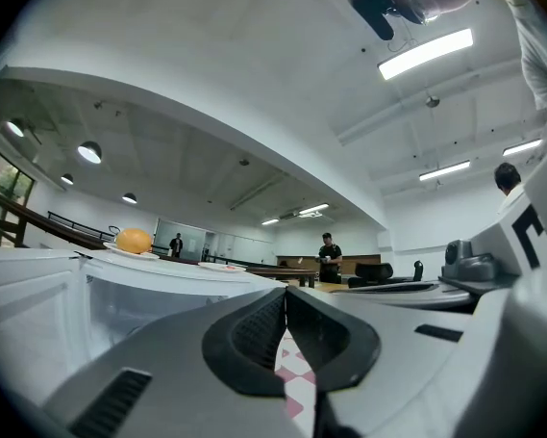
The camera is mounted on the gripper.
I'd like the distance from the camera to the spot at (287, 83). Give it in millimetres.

1768

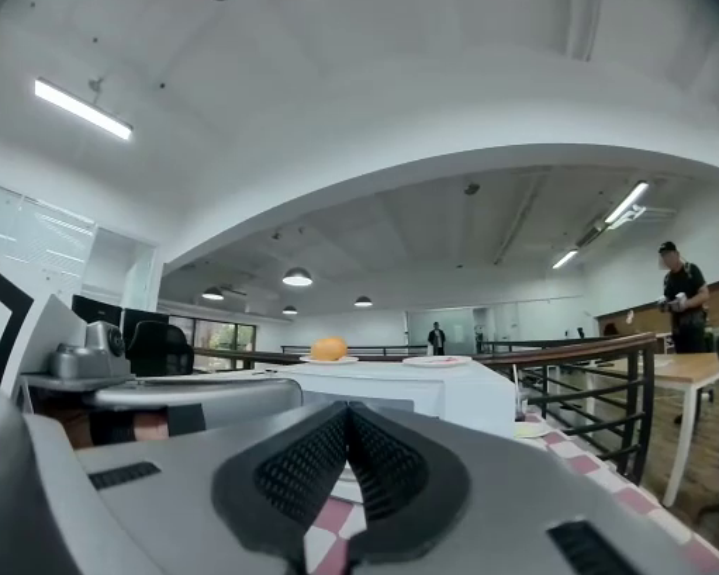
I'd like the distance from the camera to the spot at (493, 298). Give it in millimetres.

4828

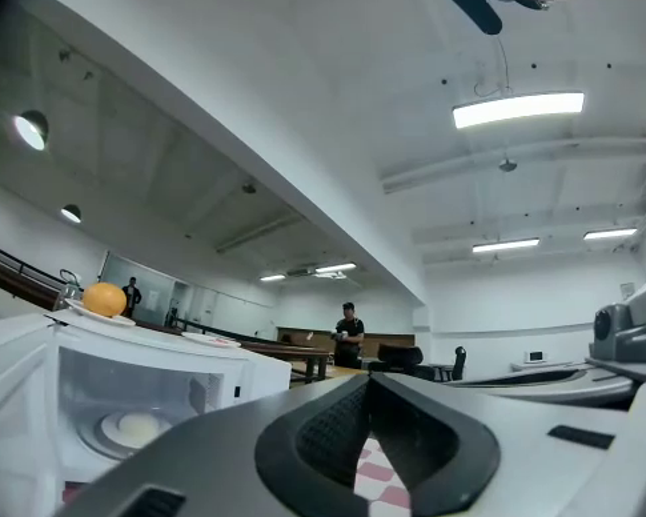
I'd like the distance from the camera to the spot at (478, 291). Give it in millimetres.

3589

